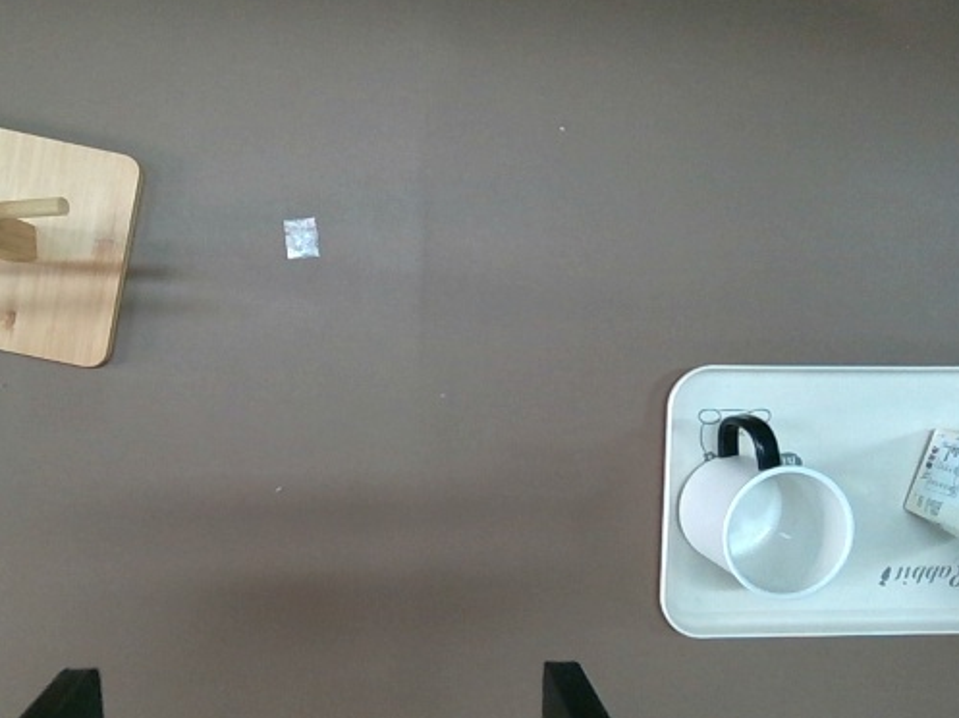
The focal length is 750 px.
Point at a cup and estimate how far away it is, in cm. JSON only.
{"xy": [768, 518], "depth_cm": 59.9}
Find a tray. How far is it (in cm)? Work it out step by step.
Position in the image: (859, 421)
Opposite edges: (822, 367), (822, 634)
Size in the image = 634 - 367 = 267 px
Actual size: about 21.9 cm
Distance = focal length * actual size / size in the image = 750 * 21.9 / 267 = 61.5 cm
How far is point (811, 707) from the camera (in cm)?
61.6
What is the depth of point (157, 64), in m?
0.557
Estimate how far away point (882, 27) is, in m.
0.582
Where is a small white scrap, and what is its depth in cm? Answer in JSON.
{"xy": [298, 228], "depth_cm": 57.0}
